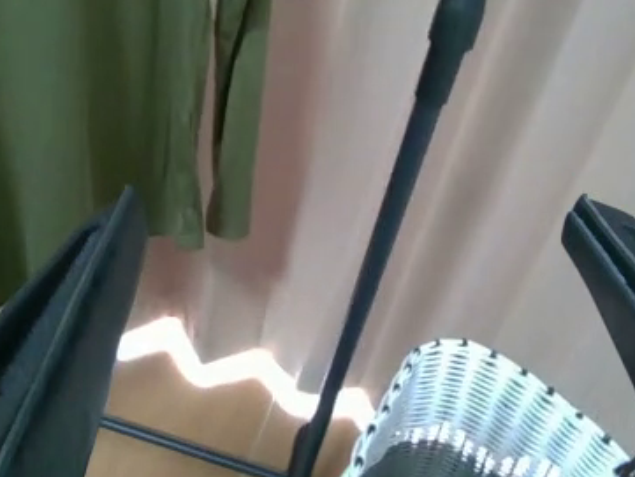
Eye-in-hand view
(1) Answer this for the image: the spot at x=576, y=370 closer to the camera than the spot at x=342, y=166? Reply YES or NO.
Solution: NO
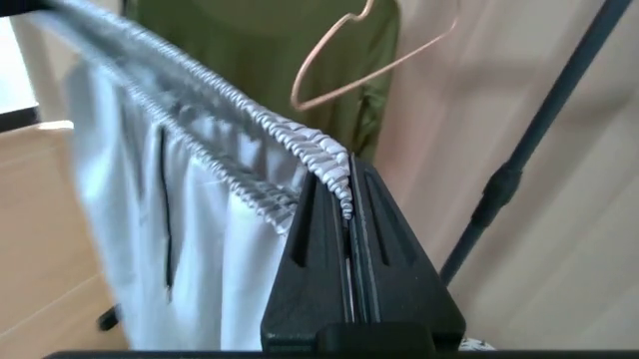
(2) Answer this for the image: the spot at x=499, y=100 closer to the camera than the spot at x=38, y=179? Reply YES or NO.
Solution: YES
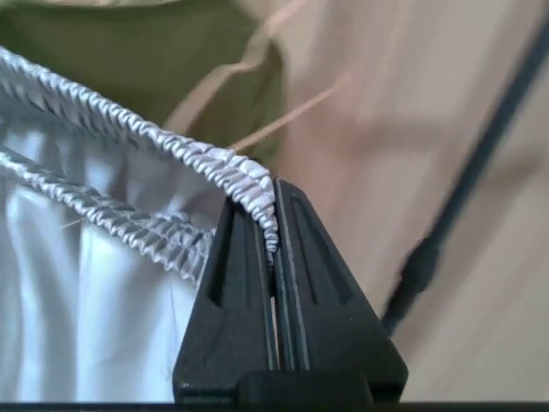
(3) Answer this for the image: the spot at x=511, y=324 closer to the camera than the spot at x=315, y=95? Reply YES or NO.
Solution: NO
